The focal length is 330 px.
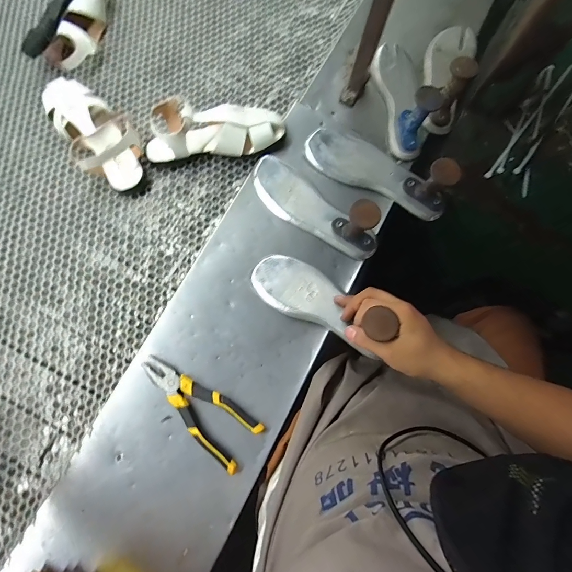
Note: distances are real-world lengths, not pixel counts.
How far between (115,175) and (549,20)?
2.314 ft

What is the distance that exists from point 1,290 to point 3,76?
447 millimetres

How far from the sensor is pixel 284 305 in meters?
0.529

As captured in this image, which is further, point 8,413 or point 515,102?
point 515,102

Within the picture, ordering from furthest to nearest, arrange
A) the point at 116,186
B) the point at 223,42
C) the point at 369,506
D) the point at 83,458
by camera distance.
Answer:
the point at 223,42
the point at 116,186
the point at 83,458
the point at 369,506

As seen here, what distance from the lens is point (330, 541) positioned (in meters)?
0.288

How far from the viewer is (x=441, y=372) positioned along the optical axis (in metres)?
0.417

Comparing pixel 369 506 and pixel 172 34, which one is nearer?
pixel 369 506

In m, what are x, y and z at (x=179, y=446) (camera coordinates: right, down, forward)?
(-0.154, 0.232, 0.484)

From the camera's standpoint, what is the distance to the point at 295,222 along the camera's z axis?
0.570m

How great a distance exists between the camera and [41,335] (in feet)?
1.770

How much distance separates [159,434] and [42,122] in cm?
61.2

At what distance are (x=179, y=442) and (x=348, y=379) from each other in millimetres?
277

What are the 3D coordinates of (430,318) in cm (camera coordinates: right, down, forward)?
(33.7, 7.6, 78.1)

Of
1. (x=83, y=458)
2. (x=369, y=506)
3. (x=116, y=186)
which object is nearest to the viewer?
(x=369, y=506)

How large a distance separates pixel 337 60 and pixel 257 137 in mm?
255

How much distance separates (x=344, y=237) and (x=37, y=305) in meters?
0.515

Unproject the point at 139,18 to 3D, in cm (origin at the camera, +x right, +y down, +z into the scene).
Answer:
(-30.5, -55.9, 69.8)

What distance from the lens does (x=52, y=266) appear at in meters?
0.566

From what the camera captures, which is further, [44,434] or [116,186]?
[116,186]

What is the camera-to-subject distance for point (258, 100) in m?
0.657

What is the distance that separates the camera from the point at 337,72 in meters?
0.643

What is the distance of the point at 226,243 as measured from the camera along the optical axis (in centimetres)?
55.3
